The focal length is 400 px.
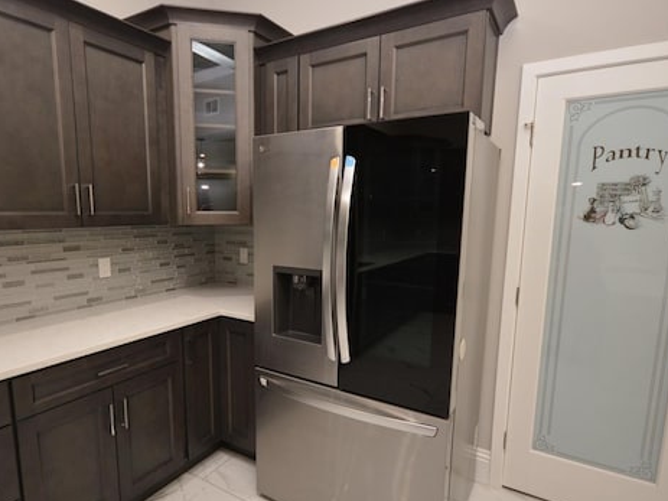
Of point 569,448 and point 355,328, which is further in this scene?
point 569,448

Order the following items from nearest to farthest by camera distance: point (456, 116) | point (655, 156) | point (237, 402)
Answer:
point (456, 116) → point (655, 156) → point (237, 402)

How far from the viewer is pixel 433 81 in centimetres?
186

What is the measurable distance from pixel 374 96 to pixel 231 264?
1598mm

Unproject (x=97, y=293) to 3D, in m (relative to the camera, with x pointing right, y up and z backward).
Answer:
(-1.36, -0.25, -2.16)

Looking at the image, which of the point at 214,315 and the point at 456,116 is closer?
the point at 456,116

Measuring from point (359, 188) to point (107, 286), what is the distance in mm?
1628

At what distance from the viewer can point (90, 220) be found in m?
1.78

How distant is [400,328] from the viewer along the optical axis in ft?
5.19

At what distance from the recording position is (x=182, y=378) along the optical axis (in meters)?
1.99

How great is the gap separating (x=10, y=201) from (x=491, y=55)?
2.18 meters

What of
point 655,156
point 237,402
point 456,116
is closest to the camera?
point 456,116

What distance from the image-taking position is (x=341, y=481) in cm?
174

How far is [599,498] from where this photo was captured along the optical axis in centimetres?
206

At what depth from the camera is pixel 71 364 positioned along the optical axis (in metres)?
1.47

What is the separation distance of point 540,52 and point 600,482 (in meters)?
2.07

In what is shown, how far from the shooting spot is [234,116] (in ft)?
7.21

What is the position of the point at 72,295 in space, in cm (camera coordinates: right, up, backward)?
(-142, -24, -203)

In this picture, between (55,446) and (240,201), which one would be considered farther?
(240,201)

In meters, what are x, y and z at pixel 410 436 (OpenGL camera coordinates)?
(0.29, -0.73, -1.58)

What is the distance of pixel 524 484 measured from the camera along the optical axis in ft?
7.21

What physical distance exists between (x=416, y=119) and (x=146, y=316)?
160 cm

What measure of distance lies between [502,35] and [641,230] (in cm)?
110
